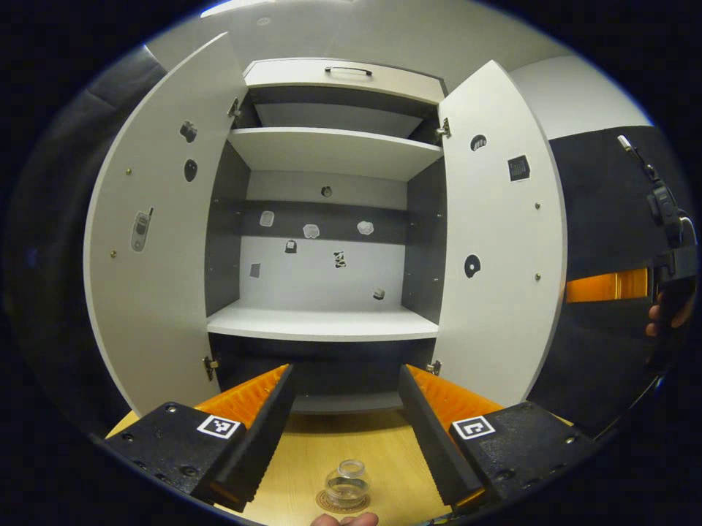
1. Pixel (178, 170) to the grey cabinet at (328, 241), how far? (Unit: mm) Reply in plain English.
The straight-line distance between pixel (178, 170) and the grey cabinet at (328, 241) is 470 millimeters.
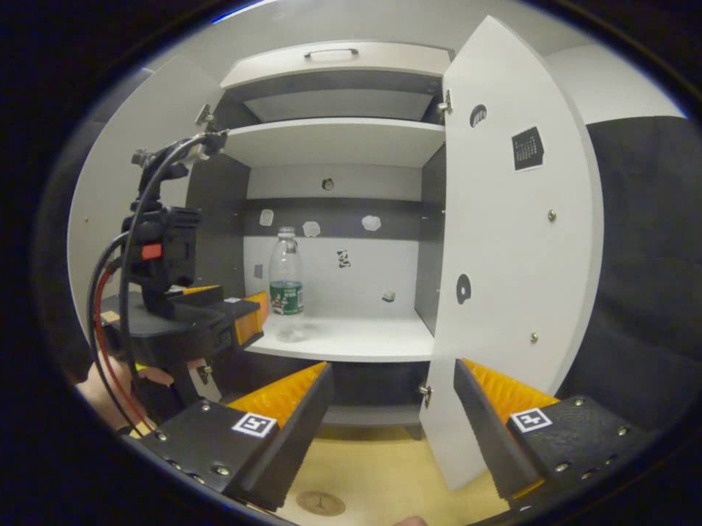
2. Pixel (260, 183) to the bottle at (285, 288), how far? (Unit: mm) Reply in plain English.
The straight-line distance between pixel (260, 183) and the bottle at (285, 288) is 398 millimeters.
